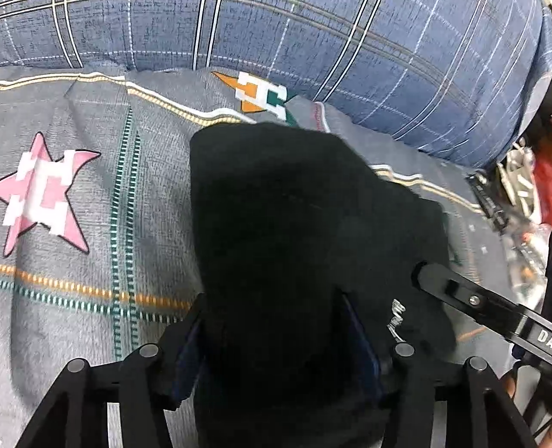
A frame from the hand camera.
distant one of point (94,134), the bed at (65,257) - Point (94,134).
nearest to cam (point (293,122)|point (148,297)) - Point (148,297).
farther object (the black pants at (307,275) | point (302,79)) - Point (302,79).
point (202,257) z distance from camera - 11.3 centimeters.
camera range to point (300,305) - 11.3 centimeters.
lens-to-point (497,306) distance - 9.6 centimeters.
